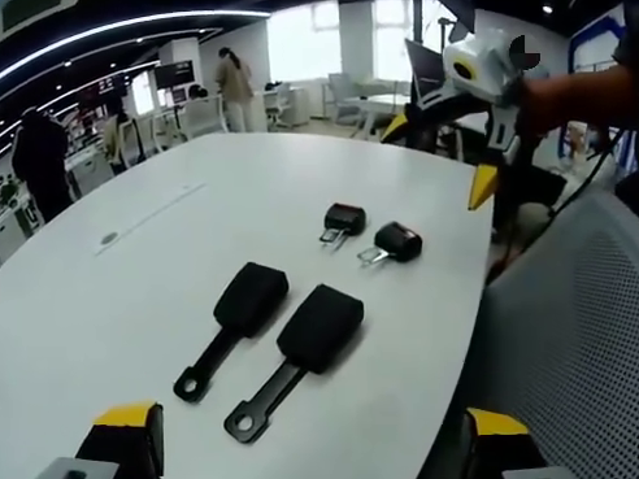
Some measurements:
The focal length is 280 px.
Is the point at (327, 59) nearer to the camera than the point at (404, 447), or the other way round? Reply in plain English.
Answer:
The point at (404, 447), by the look of it.
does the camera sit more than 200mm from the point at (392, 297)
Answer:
yes
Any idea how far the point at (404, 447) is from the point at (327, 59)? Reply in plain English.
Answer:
Looks like 4789mm.
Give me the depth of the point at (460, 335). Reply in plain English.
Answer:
It's about 234mm away.
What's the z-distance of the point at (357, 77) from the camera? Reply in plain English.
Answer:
It's about 3574mm away.
